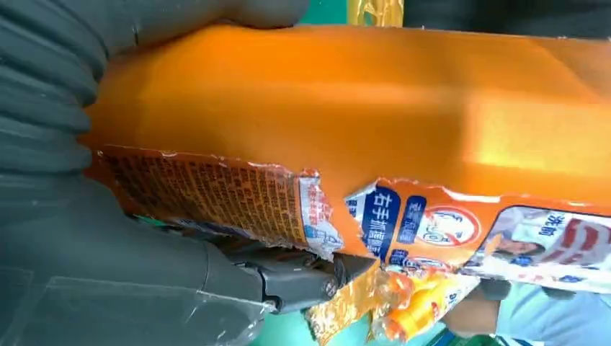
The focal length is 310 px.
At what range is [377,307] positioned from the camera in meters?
0.527

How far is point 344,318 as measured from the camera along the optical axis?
0.474 meters

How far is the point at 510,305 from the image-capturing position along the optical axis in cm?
59.1

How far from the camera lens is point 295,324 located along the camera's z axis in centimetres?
42.6

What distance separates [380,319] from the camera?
1.761 ft

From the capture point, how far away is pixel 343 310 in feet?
1.529

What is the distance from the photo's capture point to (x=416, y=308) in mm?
503
